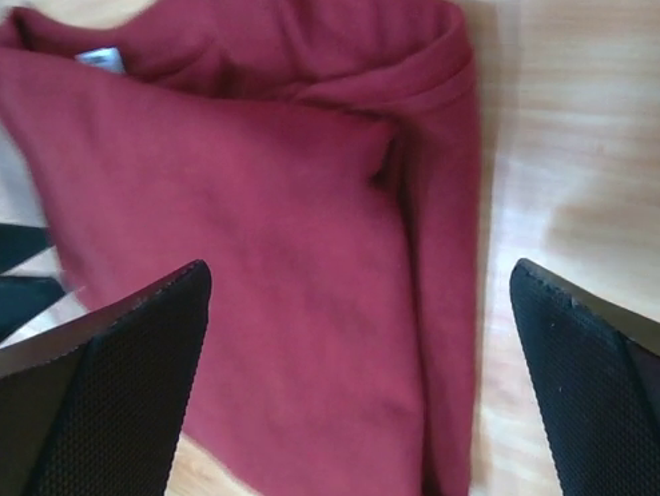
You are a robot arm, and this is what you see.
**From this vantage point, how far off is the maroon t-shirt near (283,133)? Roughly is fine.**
I'd estimate 174 mm.

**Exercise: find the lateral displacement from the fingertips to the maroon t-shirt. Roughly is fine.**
Approximately 26 mm left.

